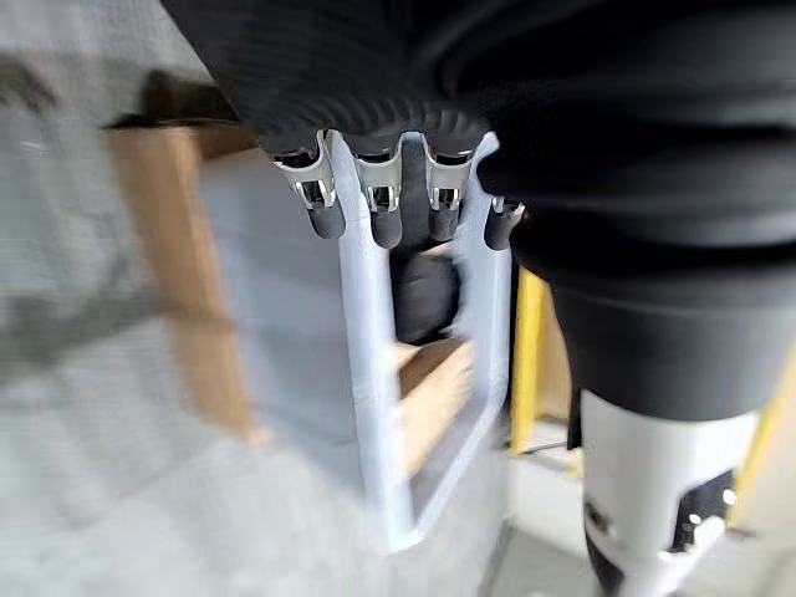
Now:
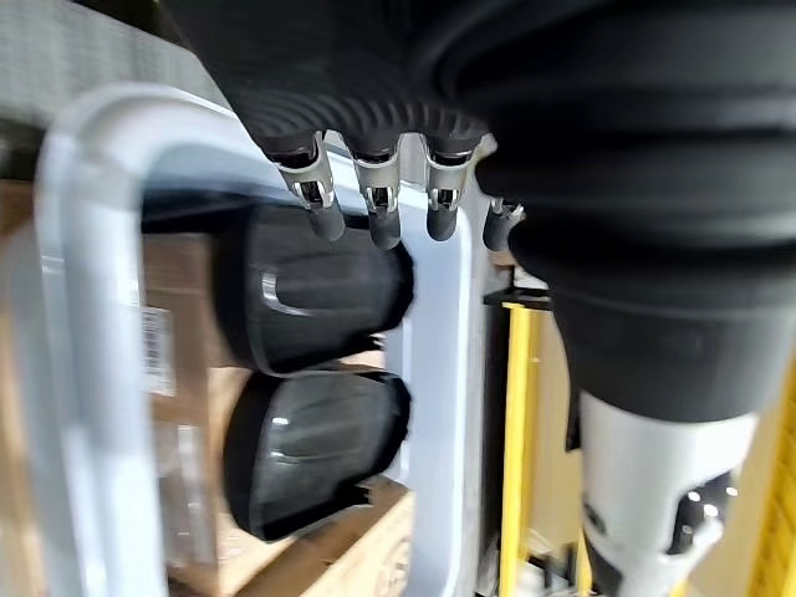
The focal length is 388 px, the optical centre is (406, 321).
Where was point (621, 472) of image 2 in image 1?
on the gripper
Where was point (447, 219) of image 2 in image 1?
on the gripper
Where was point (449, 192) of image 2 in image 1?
on the gripper
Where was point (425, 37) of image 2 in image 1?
on the gripper
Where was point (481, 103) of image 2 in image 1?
on the gripper
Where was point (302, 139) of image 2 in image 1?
on the gripper
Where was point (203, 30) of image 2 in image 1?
on the gripper
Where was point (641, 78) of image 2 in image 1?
on the gripper
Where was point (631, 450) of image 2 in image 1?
on the gripper
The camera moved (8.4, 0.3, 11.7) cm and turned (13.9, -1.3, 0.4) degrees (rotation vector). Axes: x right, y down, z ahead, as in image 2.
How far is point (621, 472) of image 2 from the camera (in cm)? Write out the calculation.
In image 1: it moves with the camera, so can't triangulate
Depth ~ 6.8 cm
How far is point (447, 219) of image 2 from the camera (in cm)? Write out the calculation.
In image 1: it moves with the camera, so can't triangulate
Depth ~ 17.4 cm
